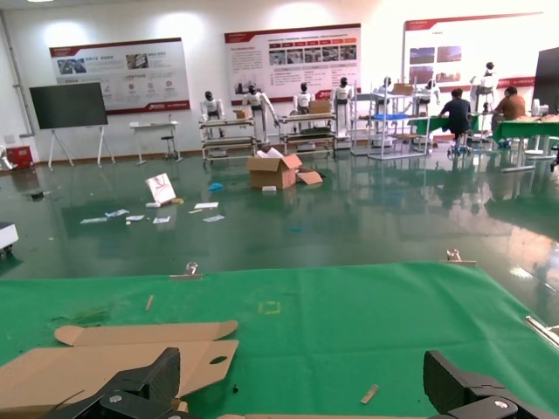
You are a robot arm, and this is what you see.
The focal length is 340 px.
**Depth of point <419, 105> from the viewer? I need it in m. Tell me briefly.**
6.35 metres from the camera.

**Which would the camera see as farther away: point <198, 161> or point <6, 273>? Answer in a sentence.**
That's point <198, 161>.

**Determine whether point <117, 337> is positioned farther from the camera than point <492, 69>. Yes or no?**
no

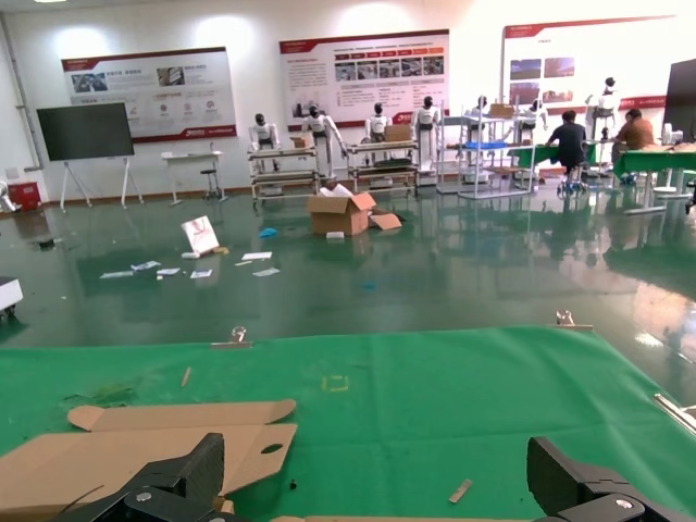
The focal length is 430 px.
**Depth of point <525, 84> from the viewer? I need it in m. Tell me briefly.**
6.55 metres from the camera.

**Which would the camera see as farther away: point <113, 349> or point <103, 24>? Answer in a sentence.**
That's point <103, 24>.

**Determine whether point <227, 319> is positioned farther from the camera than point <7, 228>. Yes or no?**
no

